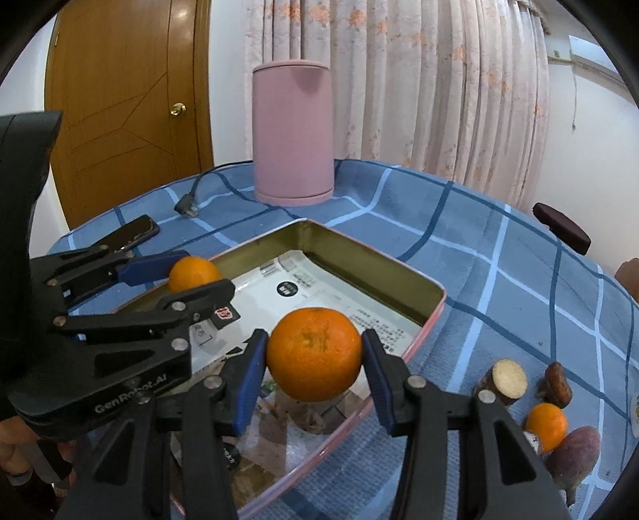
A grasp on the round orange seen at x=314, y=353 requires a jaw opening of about four centimetres.
